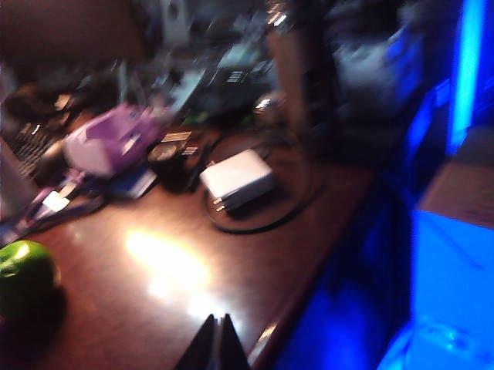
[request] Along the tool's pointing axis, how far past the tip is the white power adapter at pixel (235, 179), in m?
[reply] 0.333
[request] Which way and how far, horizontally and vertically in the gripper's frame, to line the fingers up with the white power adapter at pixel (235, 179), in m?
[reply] 0.020 left, 0.155 down
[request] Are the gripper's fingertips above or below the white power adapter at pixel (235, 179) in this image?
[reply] below
